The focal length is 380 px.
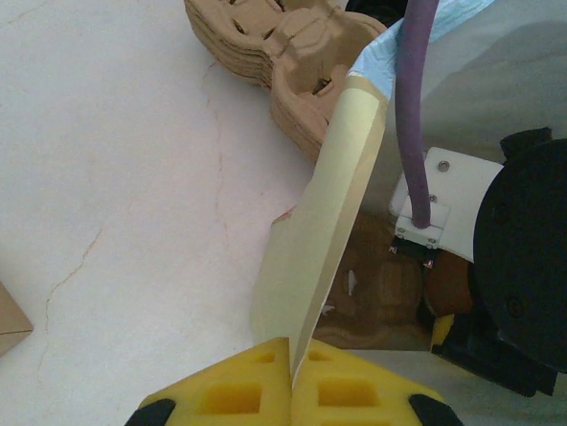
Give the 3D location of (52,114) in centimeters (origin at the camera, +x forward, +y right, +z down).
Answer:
(34.8, -21.4, -9.1)

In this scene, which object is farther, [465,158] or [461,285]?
[461,285]

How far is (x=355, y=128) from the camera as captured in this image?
8.4cm

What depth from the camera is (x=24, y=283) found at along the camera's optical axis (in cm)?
31.2

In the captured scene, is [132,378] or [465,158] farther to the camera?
[132,378]

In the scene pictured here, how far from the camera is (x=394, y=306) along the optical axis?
28.6 centimetres

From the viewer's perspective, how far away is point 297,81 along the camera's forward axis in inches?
11.77

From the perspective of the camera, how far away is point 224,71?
1.214ft

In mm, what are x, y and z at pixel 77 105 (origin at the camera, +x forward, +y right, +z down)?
(352, -193, -101)

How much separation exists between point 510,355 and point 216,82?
0.322 meters

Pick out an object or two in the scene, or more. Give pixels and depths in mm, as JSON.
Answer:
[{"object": "brown carrier", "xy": [381, 295], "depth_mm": 289}]

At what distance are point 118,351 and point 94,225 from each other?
0.356ft

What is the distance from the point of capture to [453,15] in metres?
0.092

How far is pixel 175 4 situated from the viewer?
0.384 metres

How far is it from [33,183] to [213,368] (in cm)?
33.5

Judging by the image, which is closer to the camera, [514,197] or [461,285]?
[514,197]

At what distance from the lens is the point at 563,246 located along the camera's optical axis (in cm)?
8.9

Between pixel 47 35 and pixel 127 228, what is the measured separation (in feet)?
0.697
